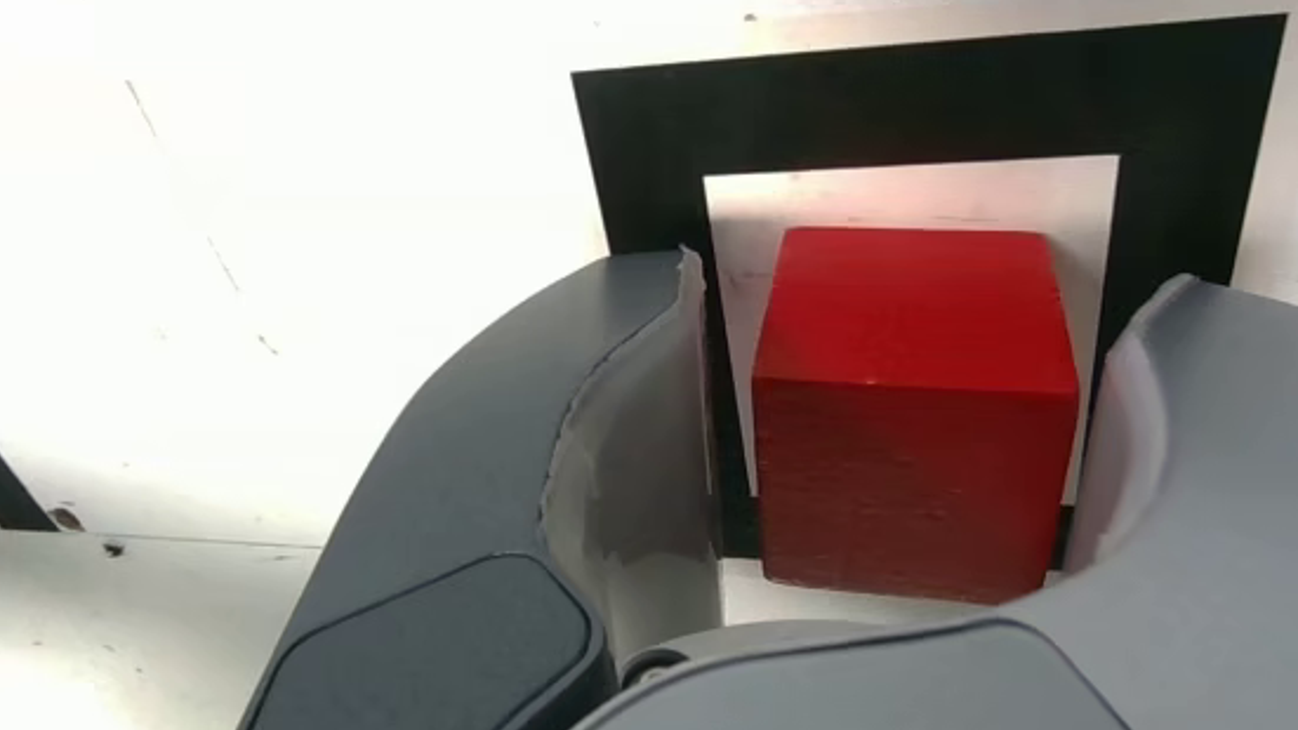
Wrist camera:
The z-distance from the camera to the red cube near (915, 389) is 11.4 cm.
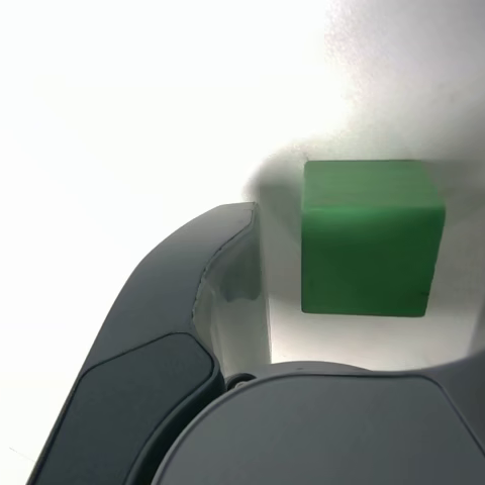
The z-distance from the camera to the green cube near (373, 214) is 10.4 cm.
